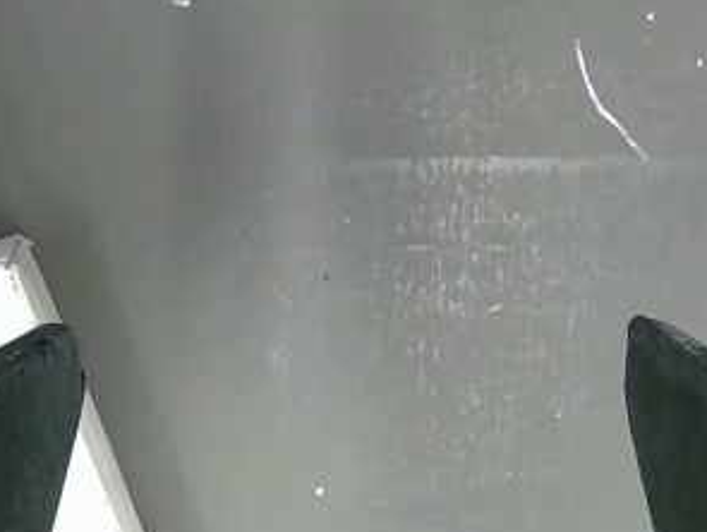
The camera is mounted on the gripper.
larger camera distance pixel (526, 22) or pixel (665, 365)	Pixel (526, 22)
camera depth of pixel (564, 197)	266 millimeters
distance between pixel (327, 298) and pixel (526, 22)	92 millimeters
